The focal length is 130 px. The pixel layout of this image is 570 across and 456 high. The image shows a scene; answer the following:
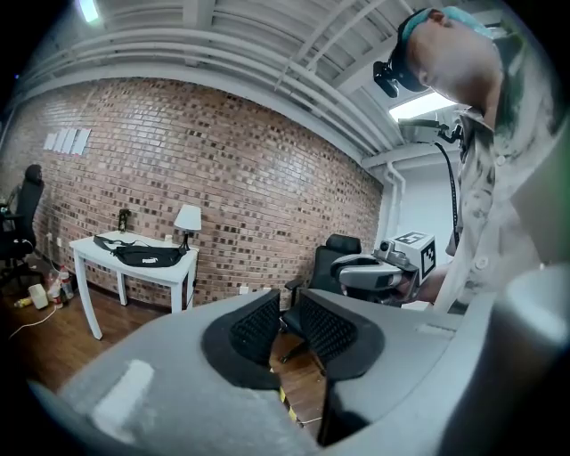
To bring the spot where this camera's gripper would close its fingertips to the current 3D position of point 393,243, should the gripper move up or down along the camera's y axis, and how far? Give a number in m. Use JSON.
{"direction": "up", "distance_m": 0.021}

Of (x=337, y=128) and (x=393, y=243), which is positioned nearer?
(x=393, y=243)

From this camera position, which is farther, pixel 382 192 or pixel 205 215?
pixel 382 192

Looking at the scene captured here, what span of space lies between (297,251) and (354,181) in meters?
1.36

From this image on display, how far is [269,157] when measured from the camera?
127.9 centimetres

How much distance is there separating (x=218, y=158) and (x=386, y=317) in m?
1.39

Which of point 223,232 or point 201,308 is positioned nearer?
point 201,308

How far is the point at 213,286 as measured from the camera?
1147mm

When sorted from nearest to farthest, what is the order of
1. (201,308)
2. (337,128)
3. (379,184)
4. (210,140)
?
(201,308)
(210,140)
(337,128)
(379,184)

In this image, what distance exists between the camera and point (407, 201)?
167.1 cm

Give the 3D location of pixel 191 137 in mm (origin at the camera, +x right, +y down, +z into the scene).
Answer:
(-855, -801, 943)

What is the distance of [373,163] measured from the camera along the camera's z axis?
68.27 inches

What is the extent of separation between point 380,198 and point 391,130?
123.4 centimetres

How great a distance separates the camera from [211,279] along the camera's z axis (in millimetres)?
1139

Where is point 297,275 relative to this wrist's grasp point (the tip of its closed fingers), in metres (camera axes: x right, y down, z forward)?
(0.134, 0.550, 1.445)

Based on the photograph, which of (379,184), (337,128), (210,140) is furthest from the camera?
(379,184)

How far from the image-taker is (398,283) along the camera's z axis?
15.3 centimetres

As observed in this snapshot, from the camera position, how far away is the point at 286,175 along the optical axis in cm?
137.9

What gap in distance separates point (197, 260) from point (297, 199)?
3.852 ft

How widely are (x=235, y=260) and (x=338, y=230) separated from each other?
1.36 m

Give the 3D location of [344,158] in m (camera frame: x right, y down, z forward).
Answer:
(0.838, -0.976, 1.733)

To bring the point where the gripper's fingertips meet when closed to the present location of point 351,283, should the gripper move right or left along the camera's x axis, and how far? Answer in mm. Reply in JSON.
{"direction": "right", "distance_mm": 79}

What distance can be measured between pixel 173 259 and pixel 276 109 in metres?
1.72

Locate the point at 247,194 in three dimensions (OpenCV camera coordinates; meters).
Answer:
(-0.368, -0.294, 1.226)

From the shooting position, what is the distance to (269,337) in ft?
0.27

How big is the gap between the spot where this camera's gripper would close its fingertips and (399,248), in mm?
205

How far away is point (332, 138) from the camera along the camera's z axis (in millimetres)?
1597
